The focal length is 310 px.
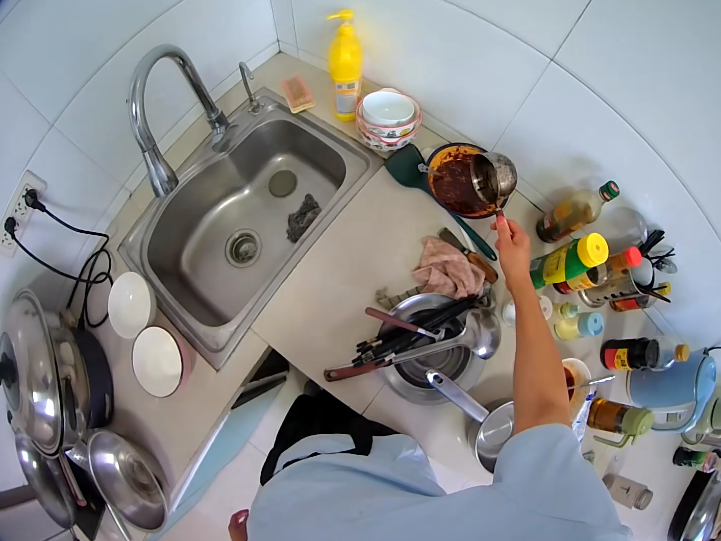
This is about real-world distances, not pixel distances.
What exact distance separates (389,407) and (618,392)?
623mm

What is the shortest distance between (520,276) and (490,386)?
26.5 centimetres

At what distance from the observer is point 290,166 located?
2.831 ft

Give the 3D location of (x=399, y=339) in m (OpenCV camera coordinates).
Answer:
(0.071, 0.129, 0.572)

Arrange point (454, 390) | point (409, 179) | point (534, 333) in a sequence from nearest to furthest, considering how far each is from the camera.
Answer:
point (534, 333), point (454, 390), point (409, 179)

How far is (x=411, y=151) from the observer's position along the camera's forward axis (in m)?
0.643

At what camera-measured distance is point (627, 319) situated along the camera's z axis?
2.005 ft

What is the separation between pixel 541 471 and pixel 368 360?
1.224 feet

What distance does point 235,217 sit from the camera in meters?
0.850

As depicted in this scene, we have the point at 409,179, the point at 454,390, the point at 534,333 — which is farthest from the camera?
the point at 409,179

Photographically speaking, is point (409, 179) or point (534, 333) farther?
point (409, 179)

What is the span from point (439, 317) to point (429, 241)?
157 millimetres

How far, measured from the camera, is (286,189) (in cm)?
87.7

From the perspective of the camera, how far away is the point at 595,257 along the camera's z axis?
403 mm

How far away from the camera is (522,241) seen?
457 mm

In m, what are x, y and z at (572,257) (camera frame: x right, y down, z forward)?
(0.357, -0.023, 0.445)

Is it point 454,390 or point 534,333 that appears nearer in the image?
point 534,333

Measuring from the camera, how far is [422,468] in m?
0.390

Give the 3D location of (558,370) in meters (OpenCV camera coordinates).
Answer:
(0.259, 0.135, 0.341)

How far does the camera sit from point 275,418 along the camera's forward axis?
3.765 ft

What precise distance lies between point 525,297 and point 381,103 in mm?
477

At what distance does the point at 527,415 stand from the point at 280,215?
0.777 m
